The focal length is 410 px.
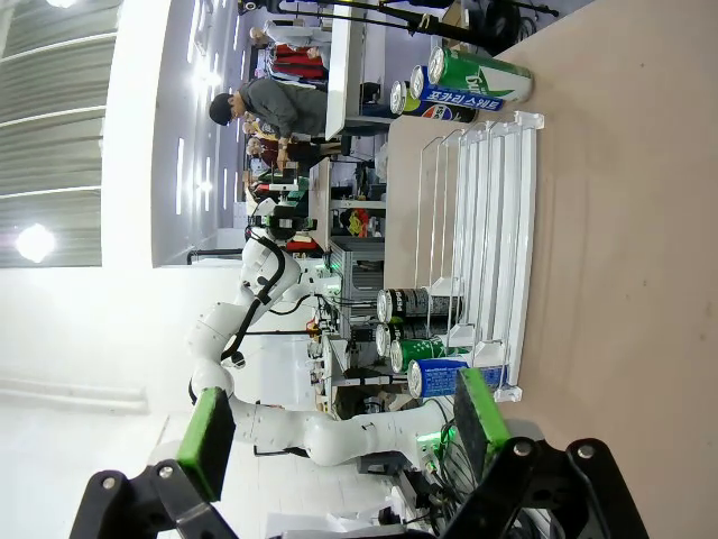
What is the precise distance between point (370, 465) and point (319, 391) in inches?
55.12

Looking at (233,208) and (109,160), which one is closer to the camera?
(109,160)

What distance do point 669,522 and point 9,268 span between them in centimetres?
538.3

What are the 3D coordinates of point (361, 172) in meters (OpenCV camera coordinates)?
(0.004, -1.155, 4.301)

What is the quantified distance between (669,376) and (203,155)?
6.000 meters

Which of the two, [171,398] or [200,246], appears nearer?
[171,398]

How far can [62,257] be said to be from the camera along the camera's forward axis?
3.632 metres

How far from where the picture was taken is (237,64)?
550.0 cm

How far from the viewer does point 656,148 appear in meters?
0.286

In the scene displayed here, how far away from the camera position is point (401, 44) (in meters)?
3.277

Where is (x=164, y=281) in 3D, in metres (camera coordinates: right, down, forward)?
(-2.059, 0.019, 3.926)

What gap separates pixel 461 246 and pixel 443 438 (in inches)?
23.39

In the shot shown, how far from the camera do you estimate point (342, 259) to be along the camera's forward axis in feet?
8.811

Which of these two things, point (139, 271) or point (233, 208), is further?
point (233, 208)

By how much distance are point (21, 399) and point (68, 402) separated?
0.680 m

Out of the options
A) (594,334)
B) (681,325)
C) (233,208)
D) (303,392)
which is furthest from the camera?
(233,208)

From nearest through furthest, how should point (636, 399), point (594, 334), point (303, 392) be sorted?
point (636, 399)
point (594, 334)
point (303, 392)

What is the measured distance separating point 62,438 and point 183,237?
286.6 centimetres

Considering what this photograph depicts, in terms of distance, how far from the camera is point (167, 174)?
165.19 inches

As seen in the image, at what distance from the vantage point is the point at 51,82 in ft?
10.721

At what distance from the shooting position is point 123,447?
128.70 inches

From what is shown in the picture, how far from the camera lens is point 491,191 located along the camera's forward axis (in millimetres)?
575

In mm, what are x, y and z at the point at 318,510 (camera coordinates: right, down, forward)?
(-355, 1887, 2962)
